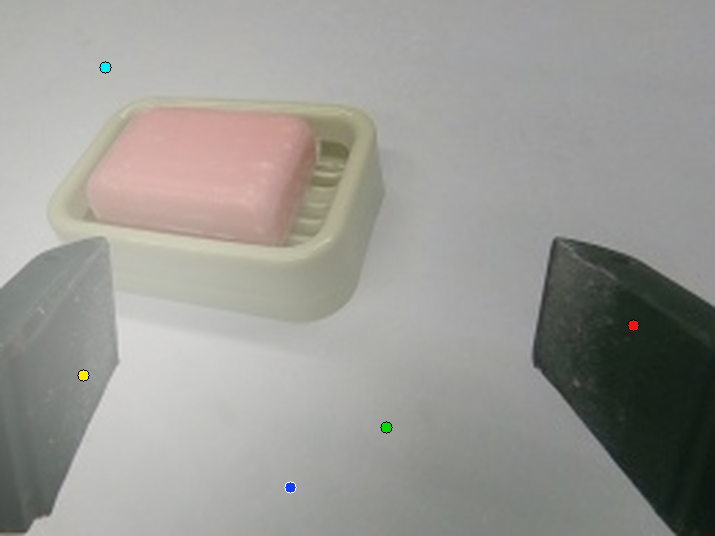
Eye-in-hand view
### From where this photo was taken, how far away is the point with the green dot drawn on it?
About 19 centimetres.

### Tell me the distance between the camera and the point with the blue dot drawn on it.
About 18 centimetres.

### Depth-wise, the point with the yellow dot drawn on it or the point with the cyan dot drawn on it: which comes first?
The point with the yellow dot drawn on it.

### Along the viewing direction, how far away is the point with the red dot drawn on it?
About 8 centimetres.

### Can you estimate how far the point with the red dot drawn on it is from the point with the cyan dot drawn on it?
About 35 centimetres.

